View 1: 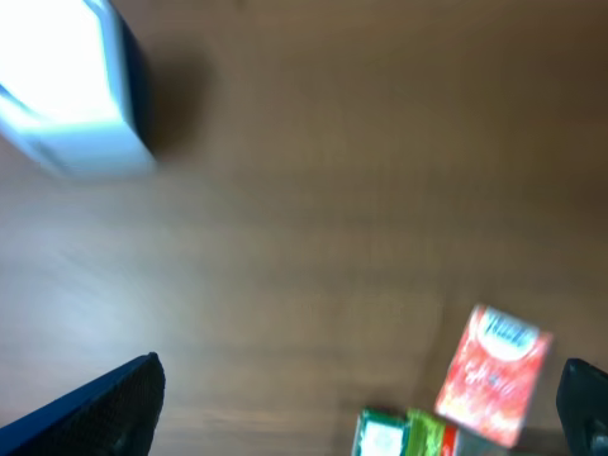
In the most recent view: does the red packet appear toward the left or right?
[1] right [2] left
[1]
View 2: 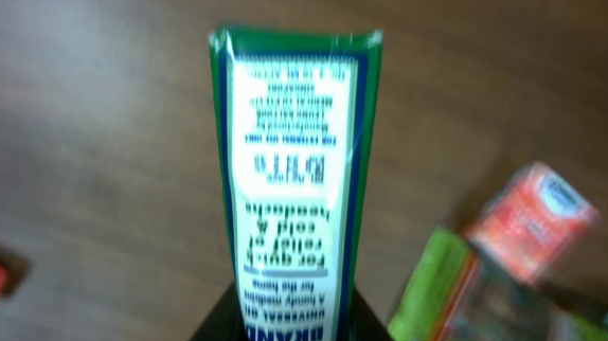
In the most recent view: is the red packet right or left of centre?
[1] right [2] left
[1]
